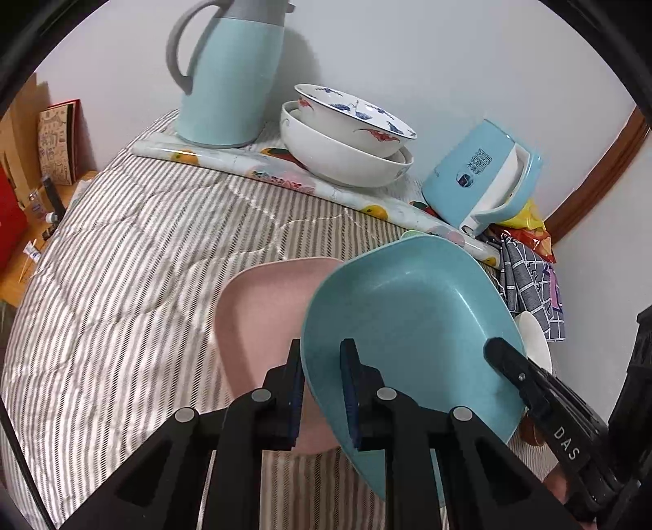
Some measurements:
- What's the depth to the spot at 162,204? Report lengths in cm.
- roughly 21.1 centimetres
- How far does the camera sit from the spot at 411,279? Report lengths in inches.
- roughly 6.4 inches
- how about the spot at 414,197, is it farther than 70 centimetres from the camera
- no
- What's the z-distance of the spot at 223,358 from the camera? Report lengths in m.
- roughly 0.149 metres
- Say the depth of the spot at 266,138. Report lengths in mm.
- roughly 335 millimetres
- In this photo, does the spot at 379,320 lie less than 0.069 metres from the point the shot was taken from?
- no
